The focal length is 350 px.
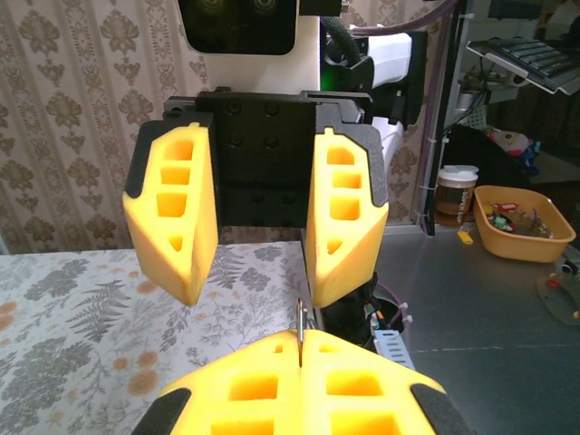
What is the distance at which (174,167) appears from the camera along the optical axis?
0.413 ft

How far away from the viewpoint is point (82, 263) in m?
0.738

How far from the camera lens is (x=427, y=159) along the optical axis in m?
0.777

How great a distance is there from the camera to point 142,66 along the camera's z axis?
665 millimetres

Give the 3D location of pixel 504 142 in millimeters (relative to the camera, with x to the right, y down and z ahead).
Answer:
(756, -269, 1252)

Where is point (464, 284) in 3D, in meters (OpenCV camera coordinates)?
(0.327, 0.126, 0.670)

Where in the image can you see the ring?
(299, 324)

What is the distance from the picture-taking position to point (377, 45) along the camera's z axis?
0.391 meters

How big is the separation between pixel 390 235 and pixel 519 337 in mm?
337

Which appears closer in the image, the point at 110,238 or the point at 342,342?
the point at 342,342

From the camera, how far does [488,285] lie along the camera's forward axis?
66.6 centimetres

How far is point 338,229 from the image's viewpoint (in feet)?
0.371

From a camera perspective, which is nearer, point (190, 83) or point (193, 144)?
point (193, 144)

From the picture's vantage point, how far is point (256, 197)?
0.175 meters

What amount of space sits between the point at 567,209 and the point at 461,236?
52.8 cm

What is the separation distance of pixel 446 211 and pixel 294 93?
0.773 meters

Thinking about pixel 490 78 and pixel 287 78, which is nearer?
pixel 287 78

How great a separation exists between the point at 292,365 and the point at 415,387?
0.024m
